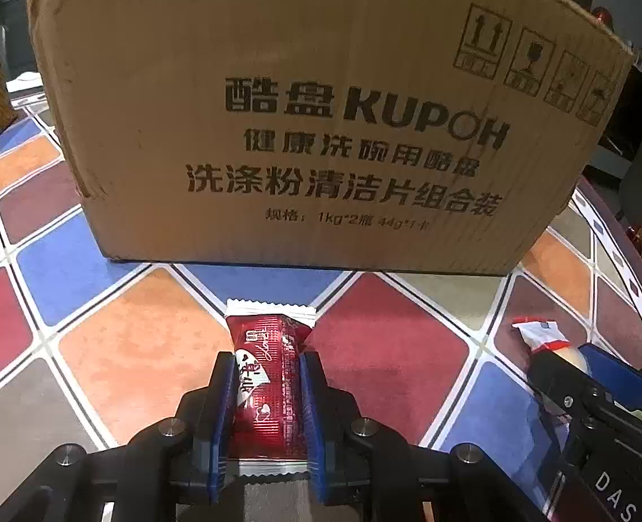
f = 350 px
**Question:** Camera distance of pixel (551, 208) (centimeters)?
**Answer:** 14.7

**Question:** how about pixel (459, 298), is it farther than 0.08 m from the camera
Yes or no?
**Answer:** Yes

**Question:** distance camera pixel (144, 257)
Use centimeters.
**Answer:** 15.2

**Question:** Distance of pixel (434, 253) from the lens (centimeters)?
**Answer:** 16.8

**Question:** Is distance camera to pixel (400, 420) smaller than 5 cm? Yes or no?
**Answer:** No

